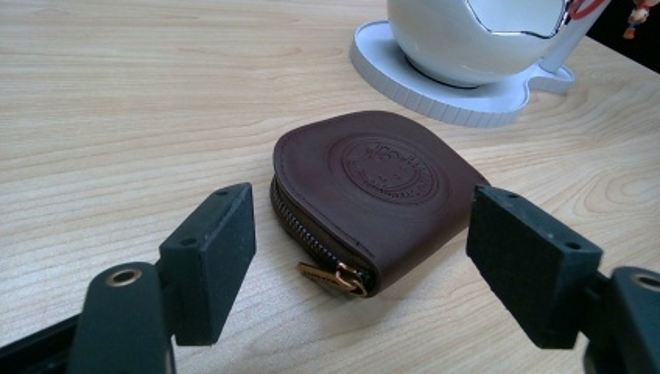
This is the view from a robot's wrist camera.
1. The surface at (x=45, y=194): more than 20 centimeters from the lens or not? Reply YES or NO.
NO
2. Could you tell me how far apart the surface at (x=385, y=250) and the surface at (x=441, y=91) really are? No need to be exact. Answer in a sentence.
My estimate is 19 centimeters.
3. Is it the case that the surface at (x=441, y=91) is closer to the camera than the surface at (x=414, y=200)? Reply YES or NO.
NO
4. For the surface at (x=123, y=131) and the surface at (x=201, y=265), which is farther from the camera? Tell me briefly.
The surface at (x=123, y=131).
5. How far is the surface at (x=123, y=131) to the surface at (x=414, y=200)? No need to be exact. Tell me briefly.
roughly 16 centimeters
